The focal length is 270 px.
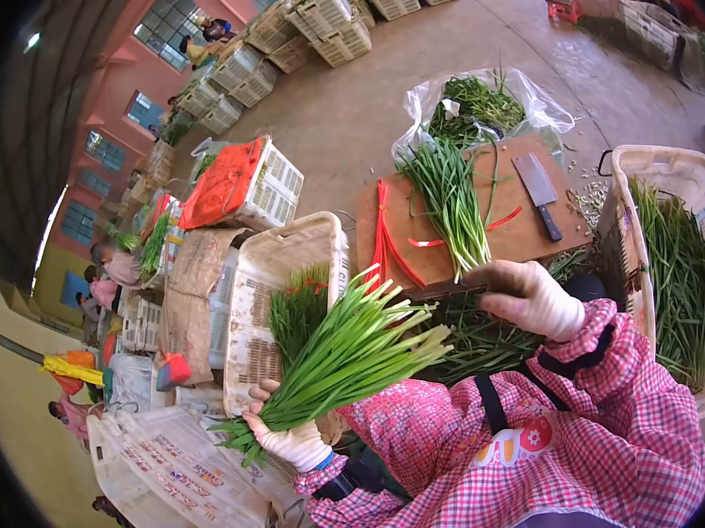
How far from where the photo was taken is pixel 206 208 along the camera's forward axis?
1.320 m

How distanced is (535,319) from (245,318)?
983 millimetres

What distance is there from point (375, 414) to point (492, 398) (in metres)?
0.228

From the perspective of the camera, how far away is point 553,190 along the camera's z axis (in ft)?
1.729

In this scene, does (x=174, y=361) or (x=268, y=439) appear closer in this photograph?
(x=268, y=439)

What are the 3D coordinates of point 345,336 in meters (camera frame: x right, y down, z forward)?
(-0.011, 0.099, 0.360)

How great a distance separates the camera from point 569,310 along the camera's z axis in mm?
214

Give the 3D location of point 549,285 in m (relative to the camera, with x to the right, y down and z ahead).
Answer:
(0.199, 0.023, 0.223)

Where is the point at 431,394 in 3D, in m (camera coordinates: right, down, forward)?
(0.158, 0.269, 0.494)

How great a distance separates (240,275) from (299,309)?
0.886ft

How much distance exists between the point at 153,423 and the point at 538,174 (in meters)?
1.604

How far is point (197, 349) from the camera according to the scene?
3.539 feet

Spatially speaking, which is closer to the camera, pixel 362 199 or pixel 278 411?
pixel 278 411

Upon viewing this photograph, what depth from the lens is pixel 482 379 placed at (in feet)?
1.647

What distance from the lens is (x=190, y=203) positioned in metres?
1.624

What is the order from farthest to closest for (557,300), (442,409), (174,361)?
(174,361) → (442,409) → (557,300)

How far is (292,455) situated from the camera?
1.029 ft

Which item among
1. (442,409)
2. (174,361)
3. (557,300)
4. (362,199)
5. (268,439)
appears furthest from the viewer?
(174,361)

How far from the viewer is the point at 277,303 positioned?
108.5 cm

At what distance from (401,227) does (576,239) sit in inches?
18.71

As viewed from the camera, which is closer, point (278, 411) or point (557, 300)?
point (557, 300)

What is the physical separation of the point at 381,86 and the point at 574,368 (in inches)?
80.32

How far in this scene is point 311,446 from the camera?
0.318m
